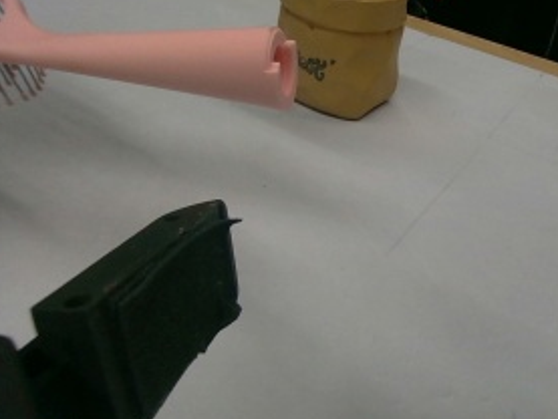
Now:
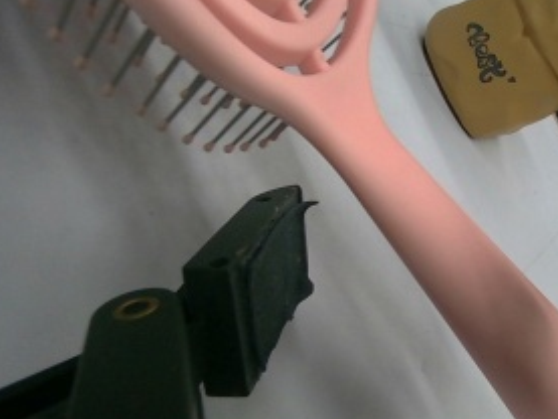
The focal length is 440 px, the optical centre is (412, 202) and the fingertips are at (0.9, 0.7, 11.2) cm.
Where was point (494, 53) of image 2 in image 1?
[309, 56]
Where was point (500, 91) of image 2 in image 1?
[335, 75]
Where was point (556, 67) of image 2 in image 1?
[345, 28]
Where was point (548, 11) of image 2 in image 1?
[309, 2]
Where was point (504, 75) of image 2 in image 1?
[326, 64]
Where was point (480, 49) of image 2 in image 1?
[301, 62]
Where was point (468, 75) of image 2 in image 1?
[311, 84]
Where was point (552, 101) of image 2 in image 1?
[375, 49]
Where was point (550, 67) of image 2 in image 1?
[342, 31]
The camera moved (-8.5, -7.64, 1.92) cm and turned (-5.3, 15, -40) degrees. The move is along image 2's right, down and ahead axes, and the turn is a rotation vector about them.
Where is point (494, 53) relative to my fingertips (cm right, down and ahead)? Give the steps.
Same point in image 1: (309, 56)
Lens distortion: small
With the camera's turn undone = (309, 56) rotated by (5.3, -15, 40) degrees = (332, -76)
Shift in x = 332 − 494 = -162 px
Pixels from centre = 332 − 412 = -80 px
Depth = (focal length × move right − pixels from centre × move ahead) ÷ shift = (440 × (-8.5) − (-80) × 1.92) ÷ (-162) = (-3740 − (-153.6)) ÷ (-162) = -3586.4 ÷ (-162) = 22.1 cm
Right of the camera = (x − centre x) × depth ÷ focal length = (494 − 412) × 22.1 ÷ 440 = 4.1 cm
Down from the camera = (y − centre y) × depth ÷ focal length = (53 − 202) × 22.1 ÷ 440 = -7.5 cm
From the fingertips = (right, down, depth) − fingertips = (4.1, -7.5, 22.1) − (0.9, 0.7, 11.2) = (3.2, -8.2, 10.9) cm
If I closed now, would that point be between the fingertips? no
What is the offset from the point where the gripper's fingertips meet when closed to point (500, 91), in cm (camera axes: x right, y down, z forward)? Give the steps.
Same point in image 1: (335, 75)
Lens distortion: small
With the camera's turn undone = (335, 75) rotated by (5.3, -15, 40) degrees = (340, -38)
Shift in x = 340 − 500 = -160 px
Pixels from centre = 340 − 412 = -72 px
Depth = (focal length × move right − pixels from centre × move ahead) ÷ shift = (440 × (-8.5) − (-72) × 1.92) ÷ (-160) = (-3740 − (-138.24)) ÷ (-160) = -3601.76 ÷ (-160) = 22.5 cm
Right of the camera = (x − centre x) × depth ÷ focal length = (500 − 412) × 22.5 ÷ 440 = 4.5 cm
Down from the camera = (y − centre y) × depth ÷ focal length = (91 − 202) × 22.5 ÷ 440 = -5.7 cm
From the fingertips = (right, down, depth) − fingertips = (4.5, -5.7, 22.5) − (0.9, 0.7, 11.2) = (3.6, -6.4, 11.3) cm
If I closed now, would that point be between the fingertips? no
